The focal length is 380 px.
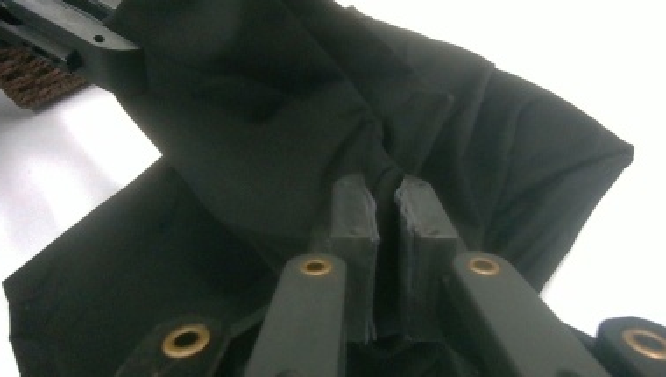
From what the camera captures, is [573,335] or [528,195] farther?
[528,195]

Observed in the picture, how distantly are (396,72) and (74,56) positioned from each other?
0.104 metres

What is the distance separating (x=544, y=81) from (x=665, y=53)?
0.080 m

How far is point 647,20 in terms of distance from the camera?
0.251m

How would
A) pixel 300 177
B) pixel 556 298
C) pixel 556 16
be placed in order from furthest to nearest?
pixel 556 16, pixel 556 298, pixel 300 177

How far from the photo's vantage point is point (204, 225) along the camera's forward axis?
0.185m

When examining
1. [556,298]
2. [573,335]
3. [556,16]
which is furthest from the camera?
[556,16]

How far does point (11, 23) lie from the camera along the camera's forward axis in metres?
0.126

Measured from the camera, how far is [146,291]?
173 millimetres

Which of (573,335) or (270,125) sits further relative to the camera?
(270,125)

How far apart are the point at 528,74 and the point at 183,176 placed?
21.7 cm

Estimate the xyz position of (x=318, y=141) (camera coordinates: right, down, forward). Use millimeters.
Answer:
(-4, -14, 112)

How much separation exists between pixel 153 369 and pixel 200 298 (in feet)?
0.417

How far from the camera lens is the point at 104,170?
237 mm

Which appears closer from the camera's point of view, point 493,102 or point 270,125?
point 270,125

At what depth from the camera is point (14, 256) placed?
205 mm

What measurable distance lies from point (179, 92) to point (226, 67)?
0.018 m

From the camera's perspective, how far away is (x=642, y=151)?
7.41 inches

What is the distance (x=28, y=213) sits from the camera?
0.223 m

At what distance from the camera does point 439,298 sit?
0.247 feet

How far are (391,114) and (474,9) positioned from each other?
0.228m

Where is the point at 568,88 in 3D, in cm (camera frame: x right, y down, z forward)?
(14.2, -6.0, 22.3)

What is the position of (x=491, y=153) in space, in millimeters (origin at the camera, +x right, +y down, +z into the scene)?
(74, -16, 175)
